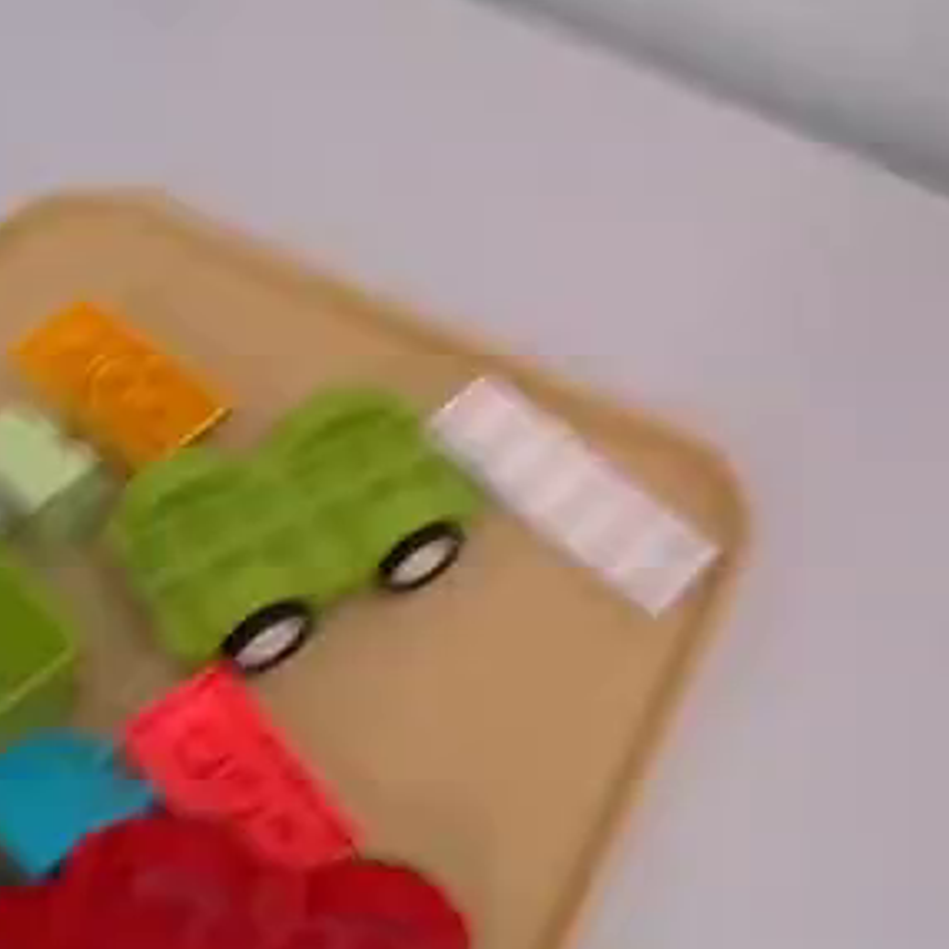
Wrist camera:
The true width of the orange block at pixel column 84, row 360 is 3.2 cm.
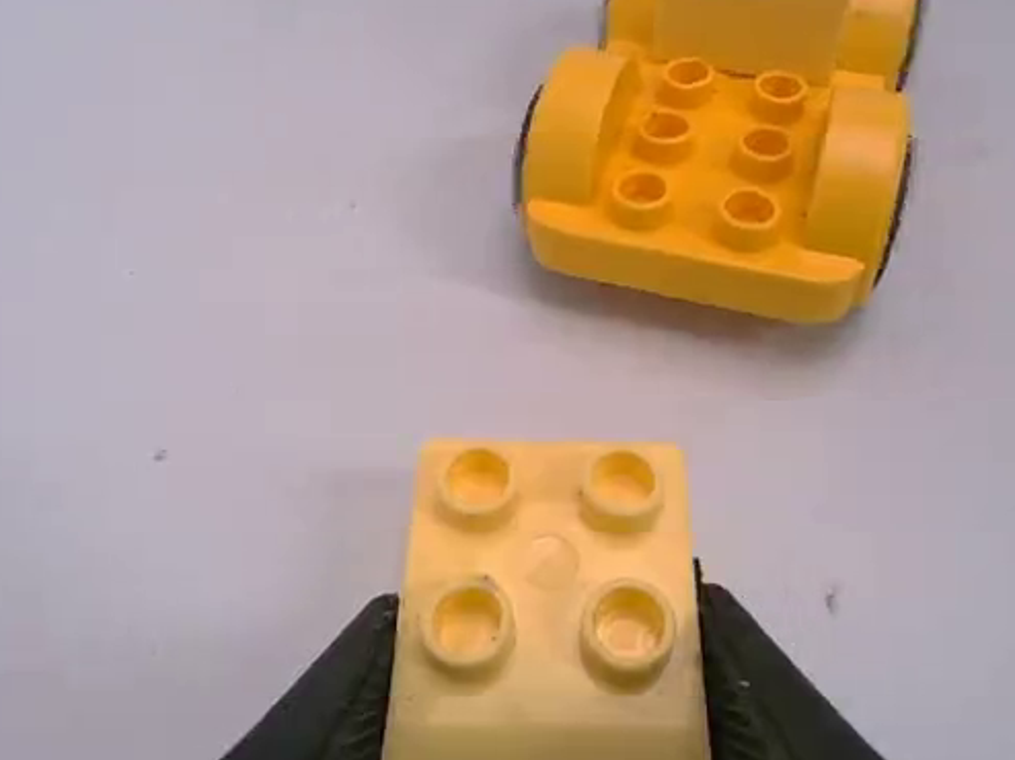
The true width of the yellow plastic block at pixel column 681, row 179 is 5.5 cm.
